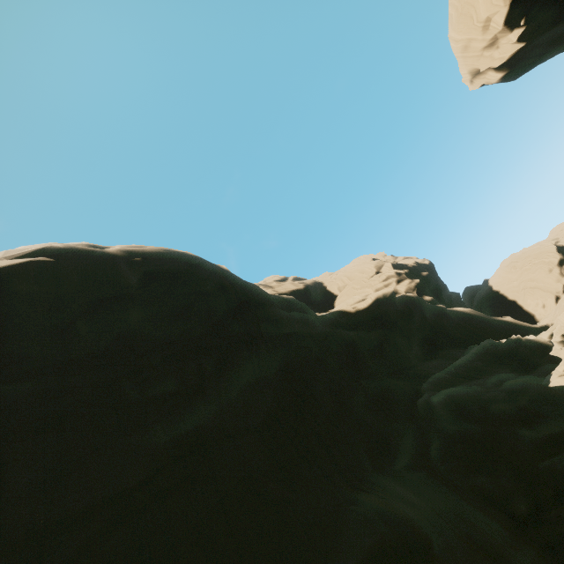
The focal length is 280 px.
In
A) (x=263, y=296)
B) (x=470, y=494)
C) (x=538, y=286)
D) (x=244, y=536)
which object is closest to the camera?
(x=244, y=536)

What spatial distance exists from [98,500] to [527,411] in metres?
21.2

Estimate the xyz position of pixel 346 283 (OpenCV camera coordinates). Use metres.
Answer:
(13.09, 0.27, 56.97)

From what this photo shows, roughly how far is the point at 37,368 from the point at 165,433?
307 inches

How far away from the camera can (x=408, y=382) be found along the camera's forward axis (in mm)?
23938

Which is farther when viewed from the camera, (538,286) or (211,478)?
(538,286)

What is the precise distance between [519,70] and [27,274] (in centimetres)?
3959

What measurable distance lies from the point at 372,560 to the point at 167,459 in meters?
10.3

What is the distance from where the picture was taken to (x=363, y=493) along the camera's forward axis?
47.4 feet

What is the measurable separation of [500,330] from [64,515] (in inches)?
1731

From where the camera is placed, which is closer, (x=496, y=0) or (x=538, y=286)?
(x=496, y=0)

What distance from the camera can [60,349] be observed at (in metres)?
16.7

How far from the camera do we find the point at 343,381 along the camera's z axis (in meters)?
22.8

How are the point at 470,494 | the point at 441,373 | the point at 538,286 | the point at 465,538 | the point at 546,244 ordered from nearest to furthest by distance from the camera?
the point at 465,538, the point at 470,494, the point at 441,373, the point at 538,286, the point at 546,244

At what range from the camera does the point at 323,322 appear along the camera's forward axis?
102 feet

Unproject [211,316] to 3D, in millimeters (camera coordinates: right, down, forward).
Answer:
(-5884, 2887, 23391)

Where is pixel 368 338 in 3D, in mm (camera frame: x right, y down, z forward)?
(8648, 5663, 28094)

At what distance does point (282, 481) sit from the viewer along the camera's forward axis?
48.2 feet

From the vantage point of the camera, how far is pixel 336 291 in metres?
58.1

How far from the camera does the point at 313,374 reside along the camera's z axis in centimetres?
2247

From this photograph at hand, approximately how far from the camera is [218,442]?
1596 centimetres

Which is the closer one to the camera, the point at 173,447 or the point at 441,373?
the point at 173,447

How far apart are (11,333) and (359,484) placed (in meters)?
21.0
